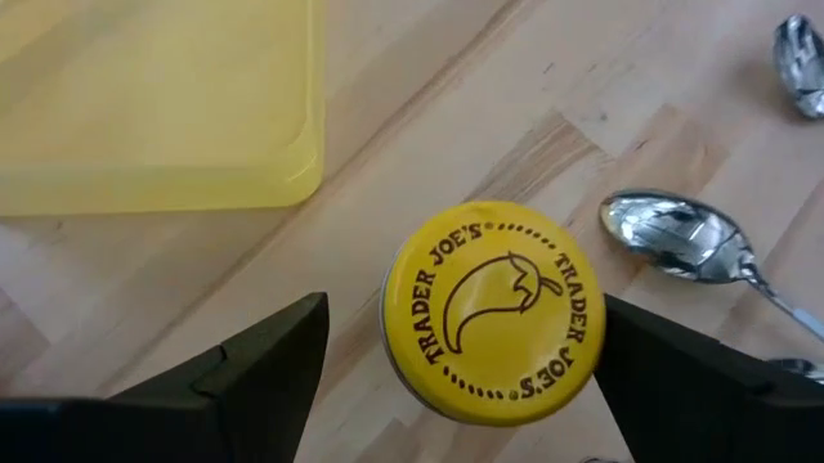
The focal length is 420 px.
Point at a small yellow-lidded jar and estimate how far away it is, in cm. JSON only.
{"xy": [493, 317], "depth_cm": 8.5}
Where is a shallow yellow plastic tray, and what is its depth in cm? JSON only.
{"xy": [161, 90], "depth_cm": 21.3}
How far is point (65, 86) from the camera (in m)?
0.211
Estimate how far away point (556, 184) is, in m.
0.210
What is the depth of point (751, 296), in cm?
20.1
